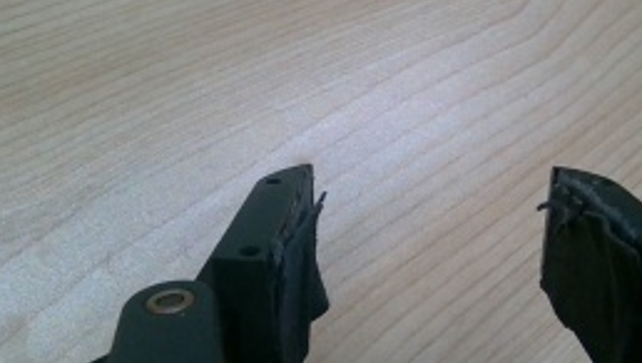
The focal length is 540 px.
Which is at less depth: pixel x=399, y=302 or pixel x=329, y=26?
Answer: pixel x=399, y=302
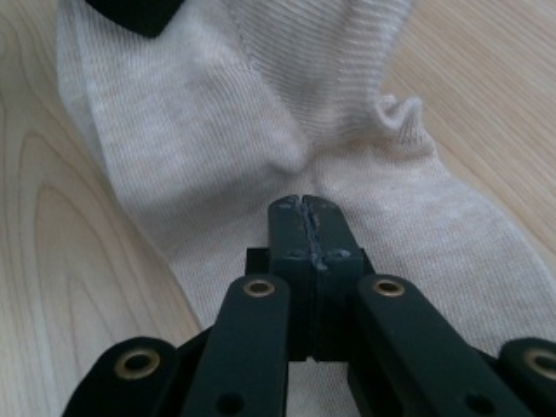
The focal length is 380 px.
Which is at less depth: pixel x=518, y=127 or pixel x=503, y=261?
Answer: pixel x=503, y=261
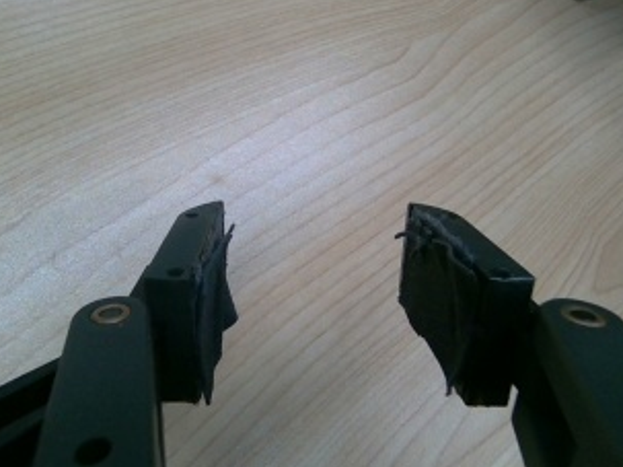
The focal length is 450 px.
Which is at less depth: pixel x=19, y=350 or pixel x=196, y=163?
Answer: pixel x=19, y=350
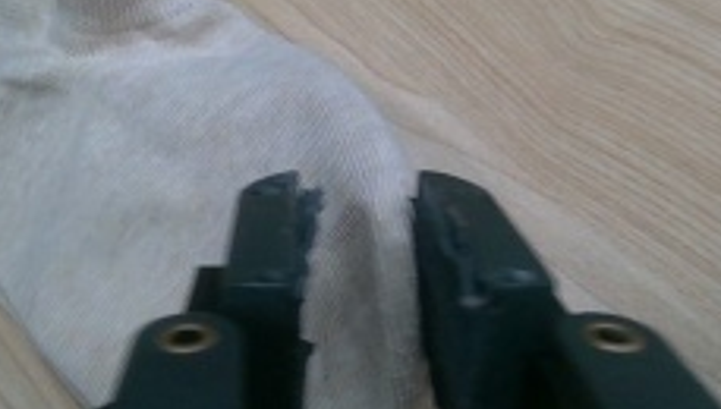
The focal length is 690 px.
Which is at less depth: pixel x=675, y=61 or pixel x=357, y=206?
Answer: pixel x=357, y=206
